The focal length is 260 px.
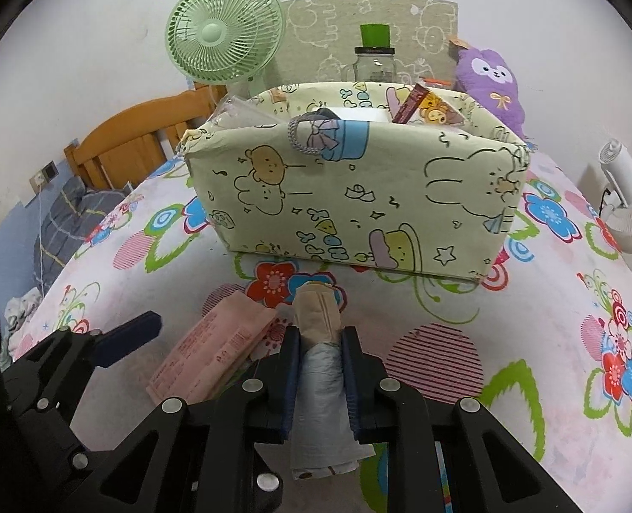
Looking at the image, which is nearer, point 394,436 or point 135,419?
point 394,436

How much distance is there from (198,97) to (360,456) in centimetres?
75.2

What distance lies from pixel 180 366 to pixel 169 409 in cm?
7.8

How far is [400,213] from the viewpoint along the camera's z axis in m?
0.13

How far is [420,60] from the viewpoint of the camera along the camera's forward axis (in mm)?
420

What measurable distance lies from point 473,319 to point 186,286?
0.20 meters

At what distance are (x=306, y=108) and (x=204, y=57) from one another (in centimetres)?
26.6

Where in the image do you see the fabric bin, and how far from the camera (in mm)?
(356, 207), 138 mm

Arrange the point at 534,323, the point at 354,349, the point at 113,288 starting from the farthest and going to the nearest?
1. the point at 113,288
2. the point at 534,323
3. the point at 354,349

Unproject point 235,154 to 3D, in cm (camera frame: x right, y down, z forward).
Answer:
(-4.3, -5.5, 12.8)

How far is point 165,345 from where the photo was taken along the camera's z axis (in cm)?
14.9

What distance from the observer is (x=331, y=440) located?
8.5cm

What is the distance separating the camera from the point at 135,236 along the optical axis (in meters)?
0.25

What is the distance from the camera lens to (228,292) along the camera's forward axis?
0.17 metres

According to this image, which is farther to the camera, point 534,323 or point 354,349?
point 534,323

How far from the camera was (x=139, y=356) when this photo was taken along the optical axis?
0.469 ft

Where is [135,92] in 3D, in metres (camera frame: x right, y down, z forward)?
(-0.576, -0.536, 0.565)

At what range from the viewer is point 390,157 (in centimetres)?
11.0
